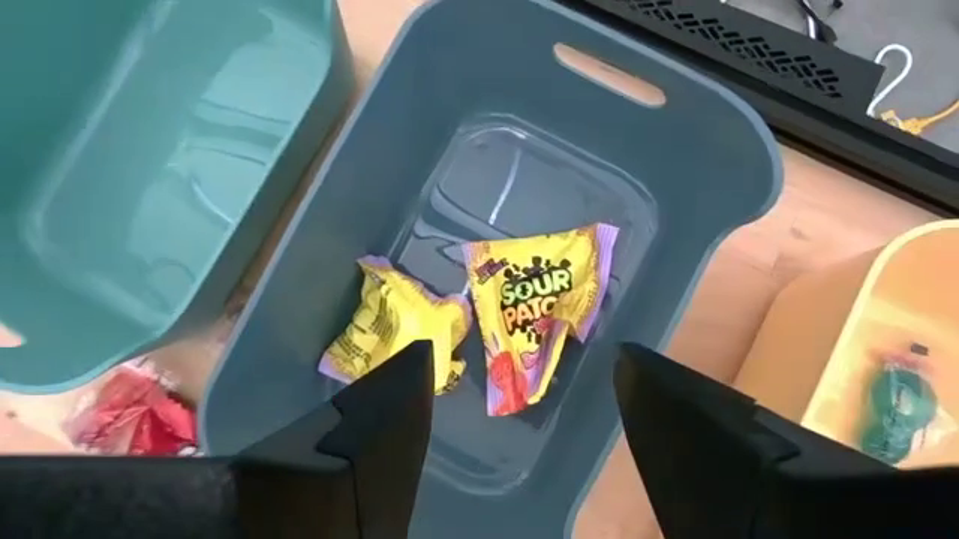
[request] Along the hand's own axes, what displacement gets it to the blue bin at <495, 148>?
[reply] Left 5 millimetres, up 29 millimetres and forward 153 millimetres.
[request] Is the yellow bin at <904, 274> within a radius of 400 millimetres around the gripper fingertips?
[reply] Yes.
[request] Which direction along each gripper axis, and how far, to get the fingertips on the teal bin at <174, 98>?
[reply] Left 173 millimetres, up 54 millimetres and forward 174 millimetres.
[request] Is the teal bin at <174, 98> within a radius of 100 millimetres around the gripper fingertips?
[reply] No.
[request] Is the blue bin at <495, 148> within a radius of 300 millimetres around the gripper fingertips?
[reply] Yes.
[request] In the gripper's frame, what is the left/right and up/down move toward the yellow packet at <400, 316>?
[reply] Left 46 millimetres and down 36 millimetres.
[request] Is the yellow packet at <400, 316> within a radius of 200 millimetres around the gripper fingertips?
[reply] Yes.
